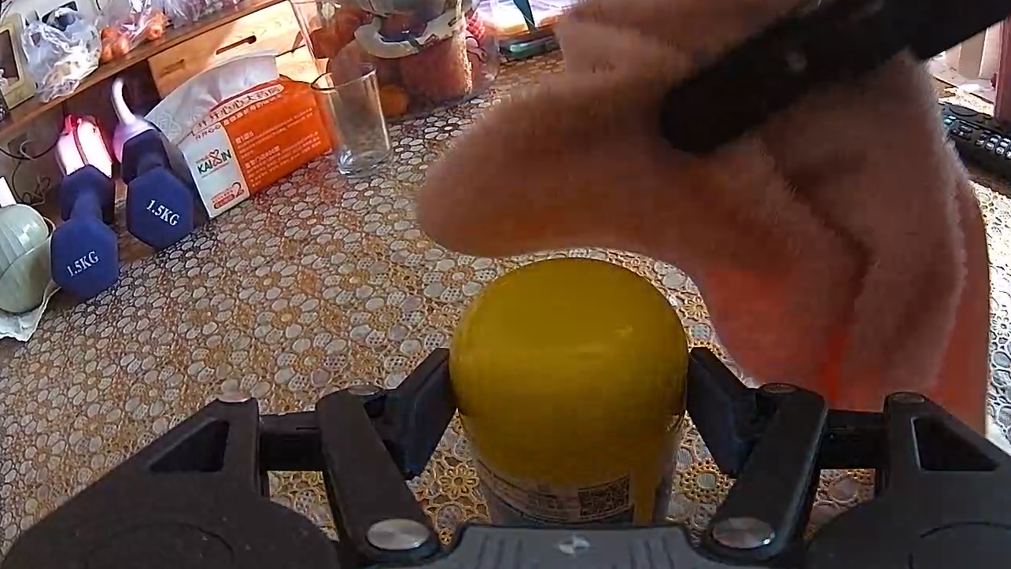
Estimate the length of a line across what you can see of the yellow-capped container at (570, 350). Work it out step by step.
Actual size ~ 5.2 cm
Edge pixels: (453, 388), (684, 395)
Size in pixels = sqrt((684 - 453)**2 + (395 - 388)**2) = 231 px
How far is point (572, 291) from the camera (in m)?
0.134
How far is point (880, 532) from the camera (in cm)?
5.5
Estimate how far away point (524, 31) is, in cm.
61.9
